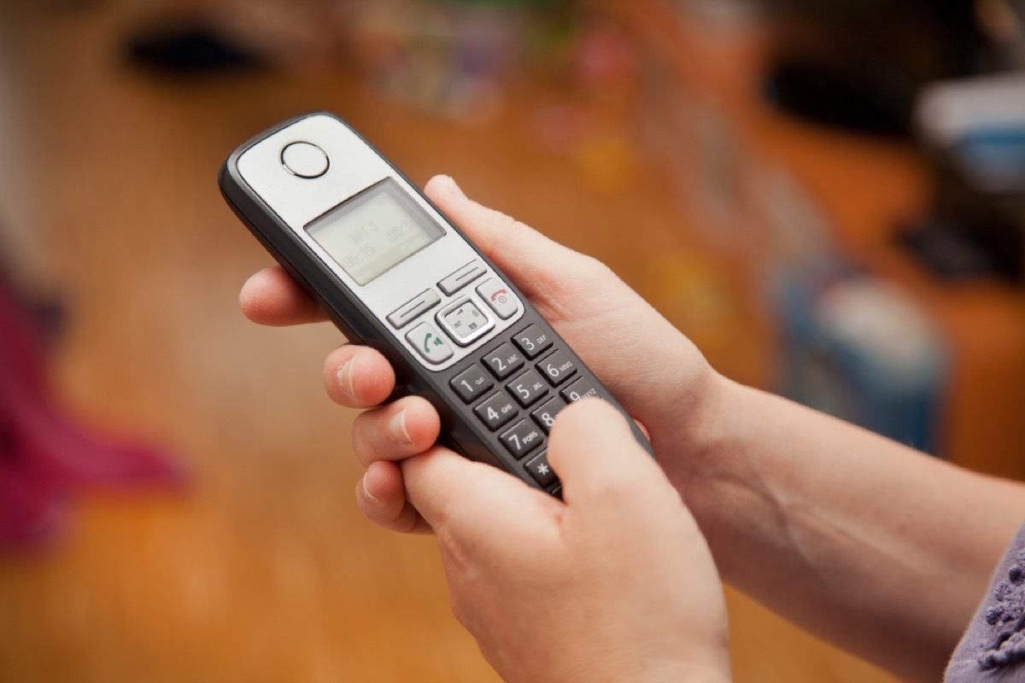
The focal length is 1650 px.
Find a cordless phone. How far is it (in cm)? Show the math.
Location: (410, 291)
Endpoints: (256, 137), (650, 451)
Size in pixels = sqrt((650 - 256)^2 + (451 - 137)^2) = 504 px
Actual size: about 13.2 cm
Depth = focal length * actual size / size in pixels = 1650 * 13.2 / 504 = 43.2 cm
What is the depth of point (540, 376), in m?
0.428
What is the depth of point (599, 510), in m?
0.368
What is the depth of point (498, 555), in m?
0.375
